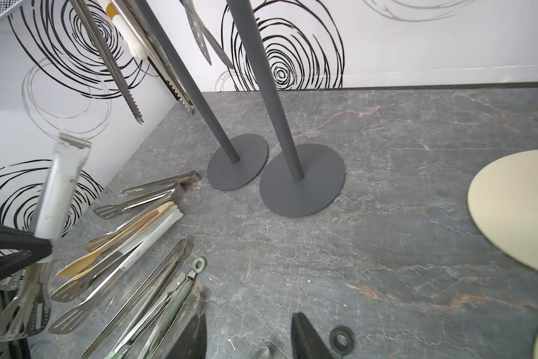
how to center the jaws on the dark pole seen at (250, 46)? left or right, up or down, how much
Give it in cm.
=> In its own frame, the gripper should go toward the dark pole seen at (250, 46) by 0.1 cm right and 11.4 cm up.
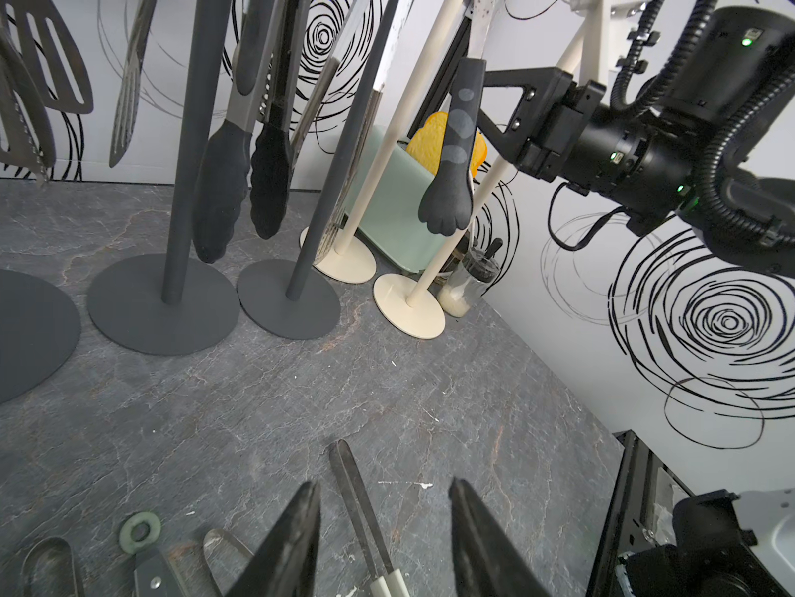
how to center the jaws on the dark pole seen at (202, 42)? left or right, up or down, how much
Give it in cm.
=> In its own frame, the gripper should go toward the dark pole seen at (202, 42) by 11.9 cm left and 13.2 cm up.
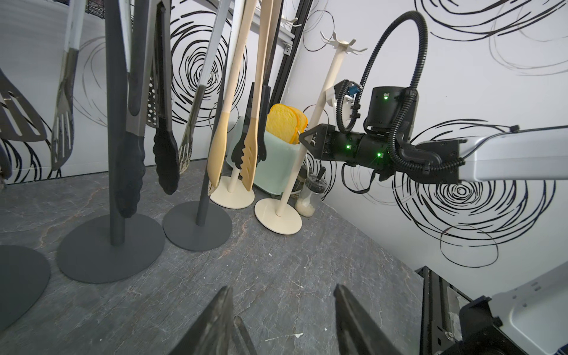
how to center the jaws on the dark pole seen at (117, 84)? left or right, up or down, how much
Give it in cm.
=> In its own frame, the gripper should go toward the dark pole seen at (117, 84) by 18.3 cm left and 7.7 cm up.
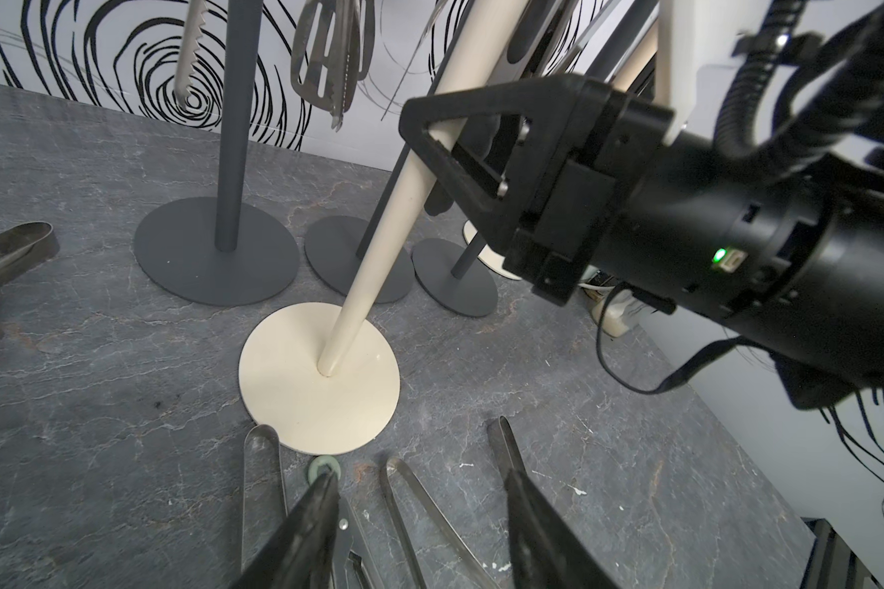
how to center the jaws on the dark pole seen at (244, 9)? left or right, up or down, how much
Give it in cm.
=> In its own frame, the gripper should go toward the dark pole seen at (244, 9) by 10.6 cm left and 14.0 cm up.
